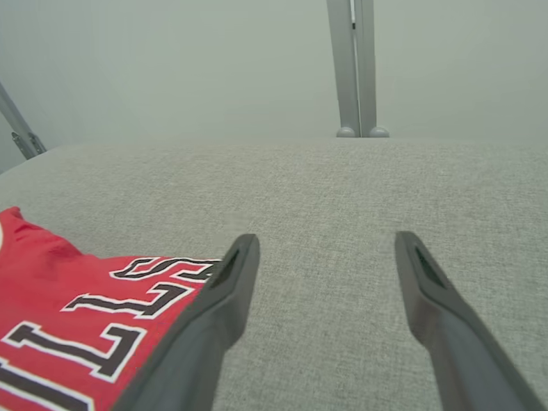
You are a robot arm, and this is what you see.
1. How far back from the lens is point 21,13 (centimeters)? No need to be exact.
approx. 85 cm
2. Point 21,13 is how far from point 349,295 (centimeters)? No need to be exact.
approx. 105 cm
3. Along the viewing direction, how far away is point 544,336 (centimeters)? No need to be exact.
approx. 14 cm
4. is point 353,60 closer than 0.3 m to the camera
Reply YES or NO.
NO
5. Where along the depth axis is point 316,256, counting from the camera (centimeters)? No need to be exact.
approx. 22 cm
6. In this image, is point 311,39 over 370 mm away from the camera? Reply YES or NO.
YES
